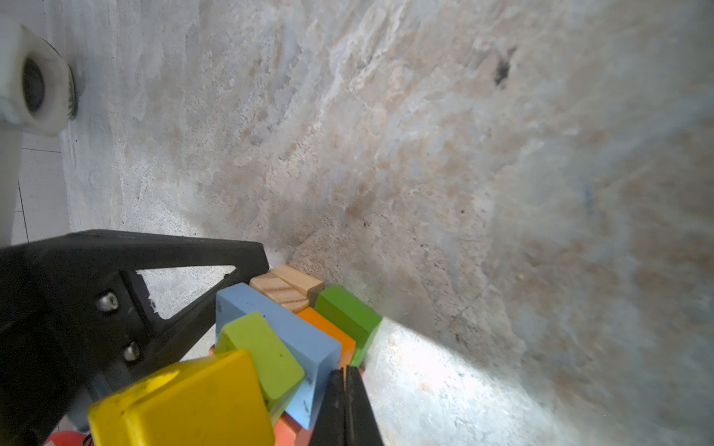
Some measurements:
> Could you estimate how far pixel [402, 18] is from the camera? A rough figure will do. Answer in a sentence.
From the lens, pixel [402, 18] is about 4 inches away.
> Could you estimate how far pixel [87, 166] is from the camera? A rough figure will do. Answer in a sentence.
From the lens, pixel [87, 166] is about 13 inches away.
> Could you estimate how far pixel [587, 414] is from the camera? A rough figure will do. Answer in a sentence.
From the lens, pixel [587, 414] is about 3 inches away.
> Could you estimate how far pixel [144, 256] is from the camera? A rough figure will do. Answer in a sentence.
From the lens, pixel [144, 256] is about 4 inches away.
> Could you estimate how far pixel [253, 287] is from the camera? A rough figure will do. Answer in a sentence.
From the lens, pixel [253, 287] is about 5 inches away.
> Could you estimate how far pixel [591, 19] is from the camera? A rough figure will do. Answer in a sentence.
From the lens, pixel [591, 19] is about 3 inches away.
